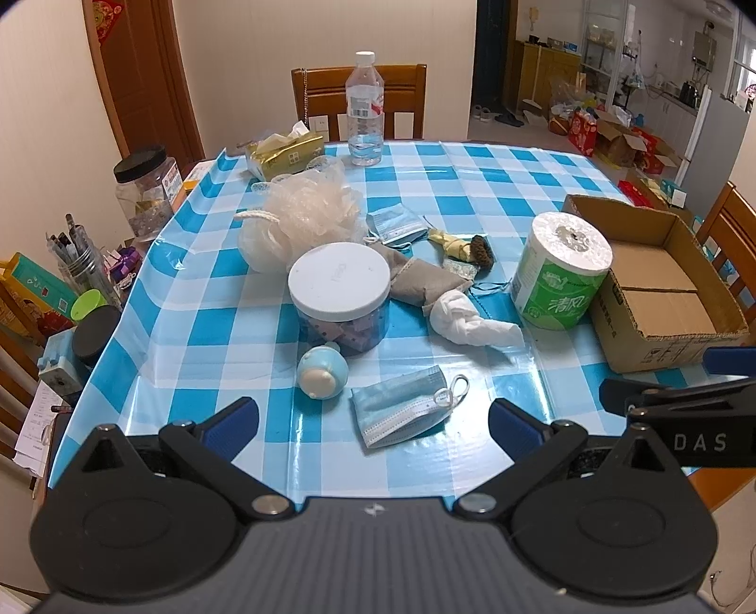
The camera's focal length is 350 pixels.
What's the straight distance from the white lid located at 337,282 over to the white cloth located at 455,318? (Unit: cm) 12.4 cm
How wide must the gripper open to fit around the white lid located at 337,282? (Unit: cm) 9.7 cm
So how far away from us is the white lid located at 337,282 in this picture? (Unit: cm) 33.0 cm
